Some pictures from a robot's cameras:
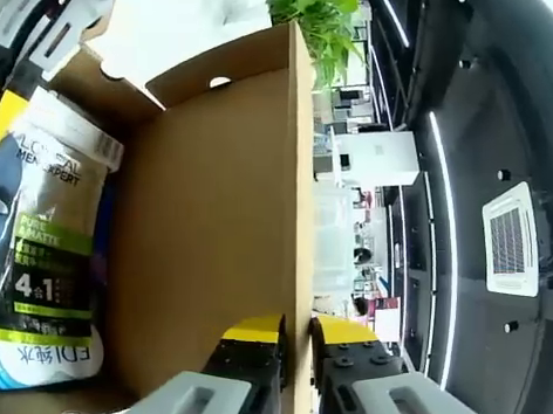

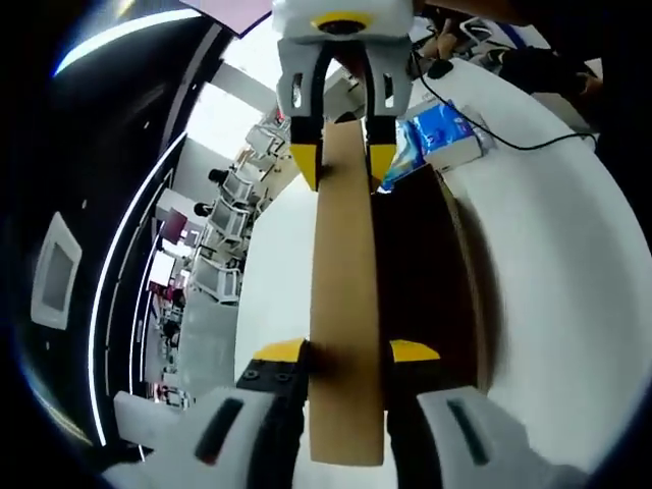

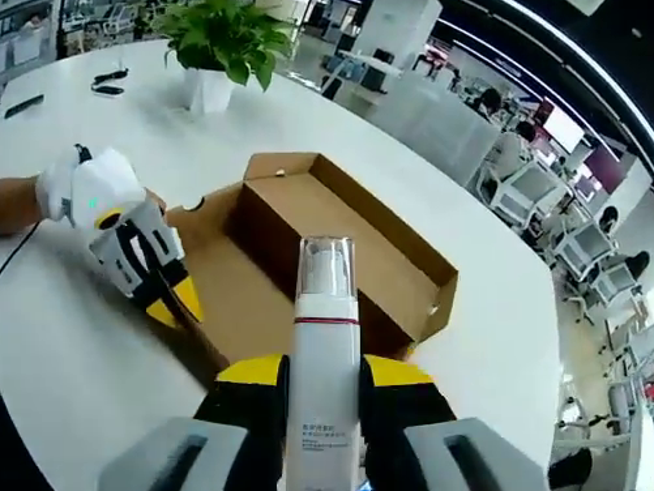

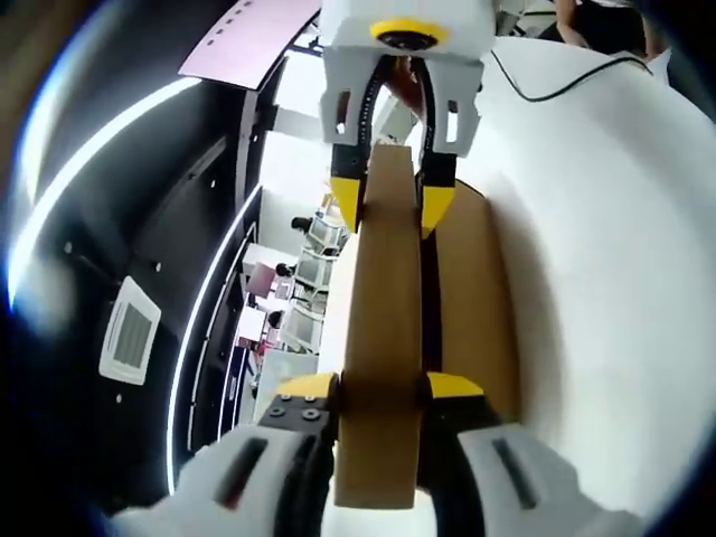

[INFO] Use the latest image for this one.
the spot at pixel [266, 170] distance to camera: 4.66 m
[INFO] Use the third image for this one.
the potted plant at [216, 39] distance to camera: 0.45 m
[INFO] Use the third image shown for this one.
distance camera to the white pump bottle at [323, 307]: 0.11 m
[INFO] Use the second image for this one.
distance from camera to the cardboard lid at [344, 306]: 0.12 m
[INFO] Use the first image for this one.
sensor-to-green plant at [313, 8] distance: 0.41 m
